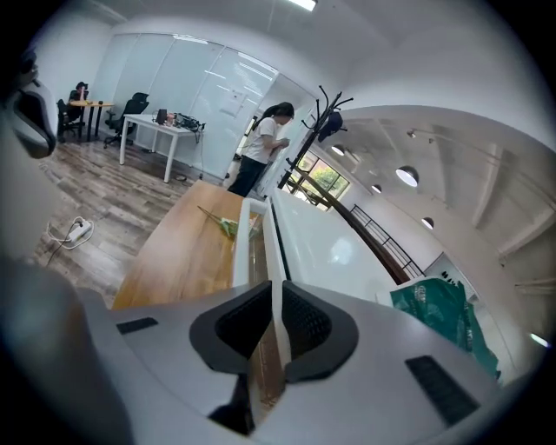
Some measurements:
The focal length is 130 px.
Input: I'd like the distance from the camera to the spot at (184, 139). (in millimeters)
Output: ~1889 mm
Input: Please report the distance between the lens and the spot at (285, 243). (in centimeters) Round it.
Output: ~14 cm
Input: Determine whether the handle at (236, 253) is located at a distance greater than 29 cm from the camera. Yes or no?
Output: no
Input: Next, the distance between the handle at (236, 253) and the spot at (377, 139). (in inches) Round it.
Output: ~198 in
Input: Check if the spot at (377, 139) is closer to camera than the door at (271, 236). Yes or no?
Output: no
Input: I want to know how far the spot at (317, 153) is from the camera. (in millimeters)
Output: ~4815 mm
